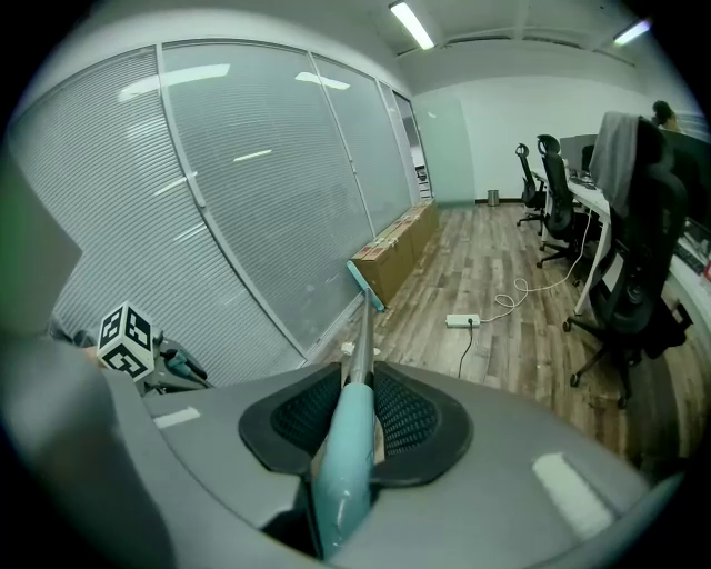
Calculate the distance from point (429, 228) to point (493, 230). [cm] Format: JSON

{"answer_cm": 95.4}

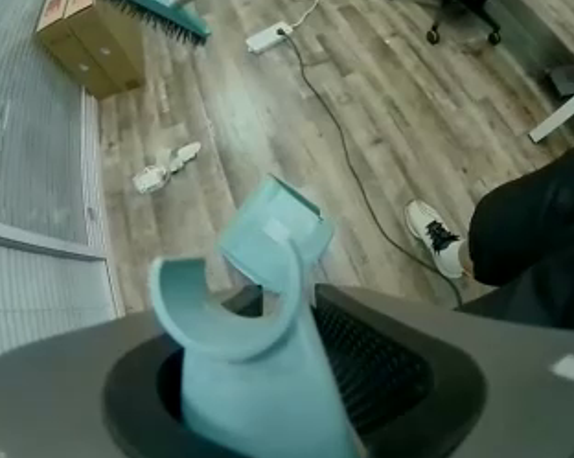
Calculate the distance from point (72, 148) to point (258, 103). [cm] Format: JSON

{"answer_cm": 76.5}

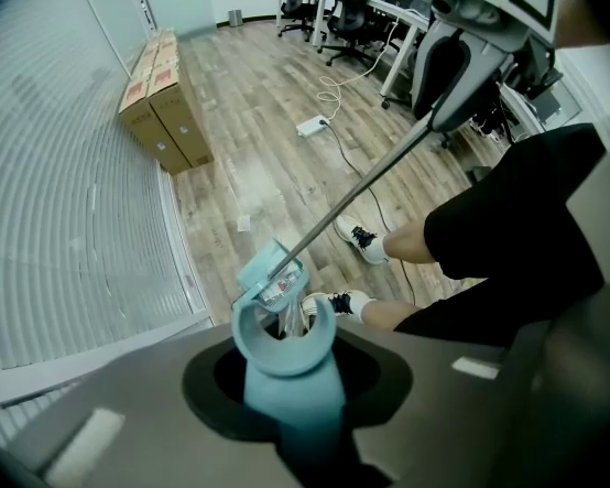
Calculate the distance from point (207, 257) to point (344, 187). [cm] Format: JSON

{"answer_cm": 75.0}

